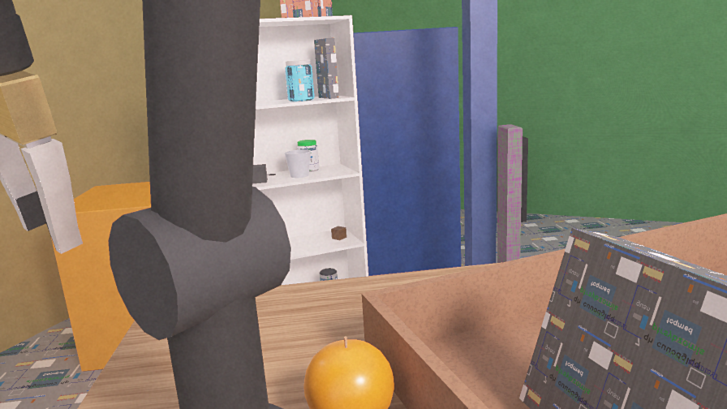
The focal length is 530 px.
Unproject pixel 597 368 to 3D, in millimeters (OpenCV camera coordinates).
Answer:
(180, 126, 411)

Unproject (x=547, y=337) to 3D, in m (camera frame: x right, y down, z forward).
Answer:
(0.160, 0.116, 0.463)

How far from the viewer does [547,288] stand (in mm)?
669

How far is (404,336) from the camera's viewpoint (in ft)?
1.62

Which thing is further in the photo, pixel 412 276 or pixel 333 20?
pixel 333 20

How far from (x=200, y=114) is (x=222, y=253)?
0.309 feet

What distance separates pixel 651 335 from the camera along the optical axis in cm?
37.5

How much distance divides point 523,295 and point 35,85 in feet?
1.85

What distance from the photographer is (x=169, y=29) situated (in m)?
0.29

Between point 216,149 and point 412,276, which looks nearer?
point 216,149

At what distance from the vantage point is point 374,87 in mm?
2549

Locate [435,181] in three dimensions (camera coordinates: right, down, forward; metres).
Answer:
(0.364, -0.117, 2.703)

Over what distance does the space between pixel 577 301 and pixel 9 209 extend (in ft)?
8.30

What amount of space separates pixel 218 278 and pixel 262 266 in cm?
3.7

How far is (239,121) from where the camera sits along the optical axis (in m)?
0.33

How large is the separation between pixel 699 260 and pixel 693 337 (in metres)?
0.49

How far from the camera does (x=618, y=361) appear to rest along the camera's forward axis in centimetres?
39.5

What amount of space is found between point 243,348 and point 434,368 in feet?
0.52

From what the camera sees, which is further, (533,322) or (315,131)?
(315,131)

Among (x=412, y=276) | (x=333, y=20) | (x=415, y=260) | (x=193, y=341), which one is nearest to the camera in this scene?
(x=193, y=341)

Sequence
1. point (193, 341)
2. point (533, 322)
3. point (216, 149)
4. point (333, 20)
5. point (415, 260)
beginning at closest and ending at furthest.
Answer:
point (216, 149) → point (193, 341) → point (533, 322) → point (333, 20) → point (415, 260)

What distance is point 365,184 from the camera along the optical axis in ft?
8.75

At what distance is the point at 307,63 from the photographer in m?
1.68
